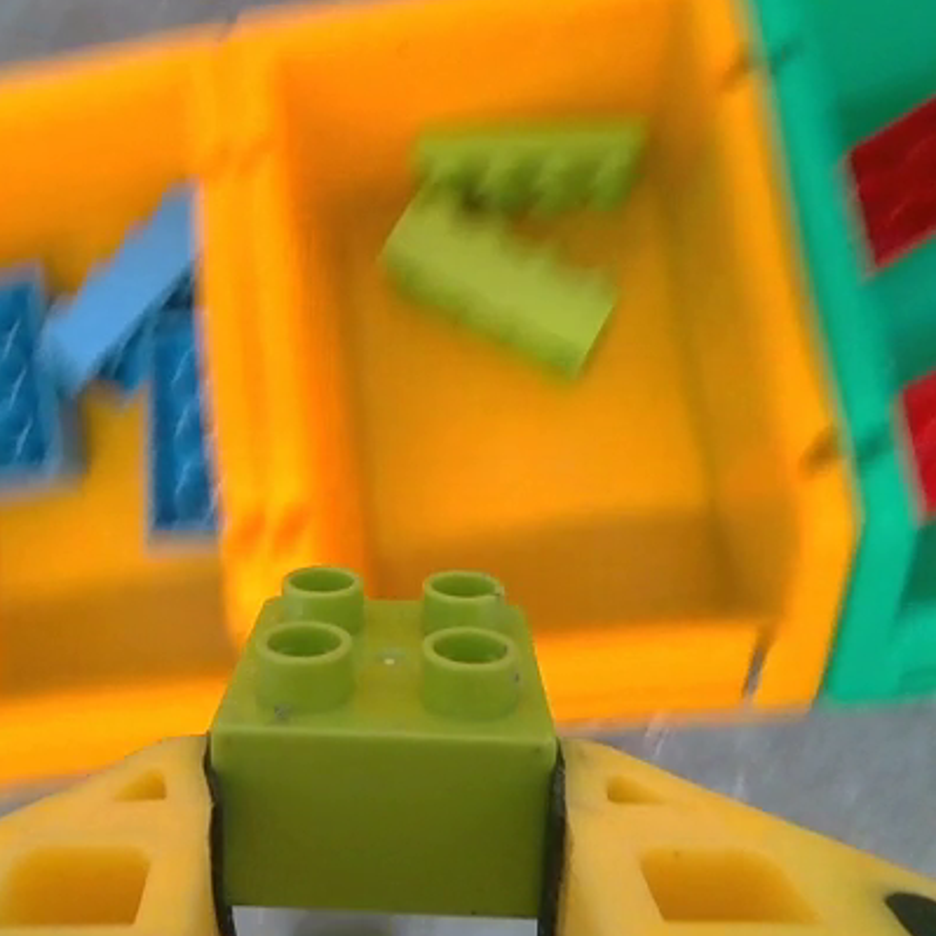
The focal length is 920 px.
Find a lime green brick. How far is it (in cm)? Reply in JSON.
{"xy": [383, 772], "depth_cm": 8.3}
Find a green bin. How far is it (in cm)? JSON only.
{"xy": [871, 599], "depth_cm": 19.7}
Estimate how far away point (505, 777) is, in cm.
8.2
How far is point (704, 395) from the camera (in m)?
0.254
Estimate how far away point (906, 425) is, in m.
0.240
